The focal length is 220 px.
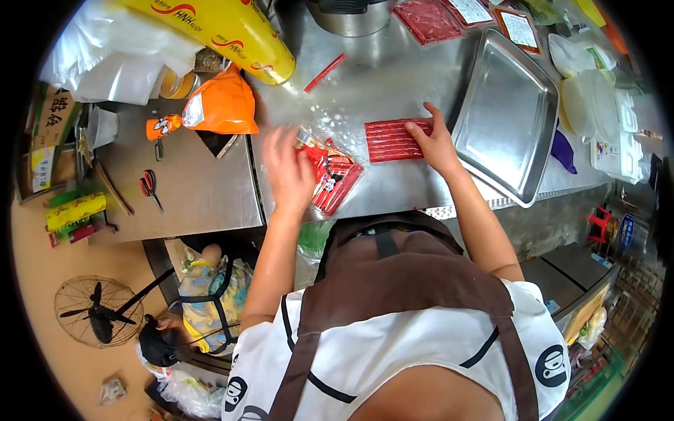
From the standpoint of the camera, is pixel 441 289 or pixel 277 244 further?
pixel 277 244

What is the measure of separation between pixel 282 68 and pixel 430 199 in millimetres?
486

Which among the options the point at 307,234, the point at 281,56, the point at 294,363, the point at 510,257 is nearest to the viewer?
the point at 294,363

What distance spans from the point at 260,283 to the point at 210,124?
0.331m

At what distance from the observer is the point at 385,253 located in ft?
1.107

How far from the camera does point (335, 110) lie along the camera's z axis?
1.349 feet

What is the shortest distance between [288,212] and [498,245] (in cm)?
35.5

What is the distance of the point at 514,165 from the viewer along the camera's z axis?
40.7 centimetres

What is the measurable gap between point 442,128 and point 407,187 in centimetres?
15.1

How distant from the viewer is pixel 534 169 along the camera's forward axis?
38.1cm

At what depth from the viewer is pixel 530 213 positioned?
4.234 feet

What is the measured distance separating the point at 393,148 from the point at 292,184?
8.03 inches

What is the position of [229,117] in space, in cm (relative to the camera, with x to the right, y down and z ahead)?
(-22.4, -18.8, 36.1)

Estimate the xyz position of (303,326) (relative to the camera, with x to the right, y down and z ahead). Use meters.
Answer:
(-0.041, 0.123, 0.208)

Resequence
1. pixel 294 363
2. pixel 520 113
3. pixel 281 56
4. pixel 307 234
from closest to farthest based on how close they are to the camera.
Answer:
pixel 294 363 → pixel 281 56 → pixel 520 113 → pixel 307 234

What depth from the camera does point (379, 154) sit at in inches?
15.95

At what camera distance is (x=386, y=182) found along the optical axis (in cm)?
43.6

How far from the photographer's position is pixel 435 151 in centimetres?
33.6

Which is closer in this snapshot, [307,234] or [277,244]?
[277,244]

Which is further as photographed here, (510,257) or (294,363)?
(510,257)

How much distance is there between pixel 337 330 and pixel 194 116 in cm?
48.7

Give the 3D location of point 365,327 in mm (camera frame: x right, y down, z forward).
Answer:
(24, 118, 197)

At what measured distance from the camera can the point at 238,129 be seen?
14.74 inches
